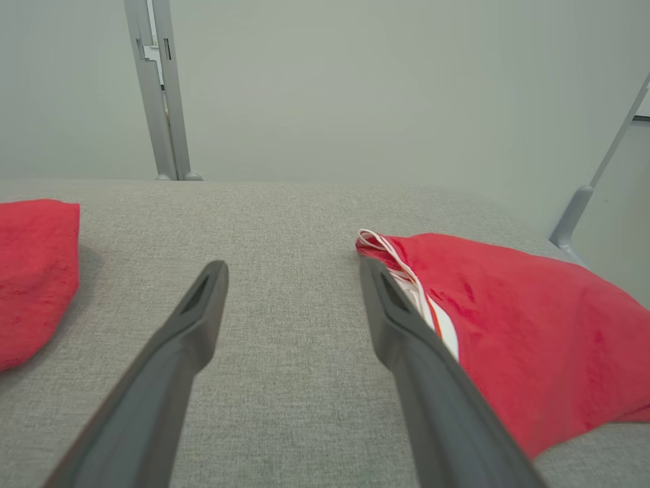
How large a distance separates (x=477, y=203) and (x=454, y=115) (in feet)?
1.176

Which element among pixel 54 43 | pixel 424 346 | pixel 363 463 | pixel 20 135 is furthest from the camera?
pixel 20 135

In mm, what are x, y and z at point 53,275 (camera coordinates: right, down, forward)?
(-168, 20, 186)

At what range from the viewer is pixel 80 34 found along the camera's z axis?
53.7 cm

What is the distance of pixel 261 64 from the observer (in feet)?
2.038

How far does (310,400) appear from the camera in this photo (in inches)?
7.34

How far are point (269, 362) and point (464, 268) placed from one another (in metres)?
0.155

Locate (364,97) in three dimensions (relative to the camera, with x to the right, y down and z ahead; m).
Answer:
(0.078, -0.292, 0.679)

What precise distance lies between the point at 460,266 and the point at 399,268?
0.154ft

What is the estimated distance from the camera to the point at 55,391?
0.165m

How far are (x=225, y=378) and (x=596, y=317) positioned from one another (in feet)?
0.761

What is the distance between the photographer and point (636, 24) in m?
0.659

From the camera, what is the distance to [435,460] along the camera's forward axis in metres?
0.062

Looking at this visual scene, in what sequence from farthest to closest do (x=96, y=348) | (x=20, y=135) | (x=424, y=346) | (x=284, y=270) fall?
(x=20, y=135) → (x=284, y=270) → (x=96, y=348) → (x=424, y=346)

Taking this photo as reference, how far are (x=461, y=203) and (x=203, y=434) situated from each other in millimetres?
384

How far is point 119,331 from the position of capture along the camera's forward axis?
20.0cm

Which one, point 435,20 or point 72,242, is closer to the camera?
point 72,242

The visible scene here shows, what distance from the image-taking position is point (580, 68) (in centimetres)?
69.6

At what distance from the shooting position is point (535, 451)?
0.556ft

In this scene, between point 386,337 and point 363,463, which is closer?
point 386,337

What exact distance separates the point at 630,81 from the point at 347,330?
2.845ft

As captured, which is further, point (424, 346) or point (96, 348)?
point (96, 348)

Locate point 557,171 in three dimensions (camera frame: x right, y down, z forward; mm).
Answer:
(529, -165, 823)
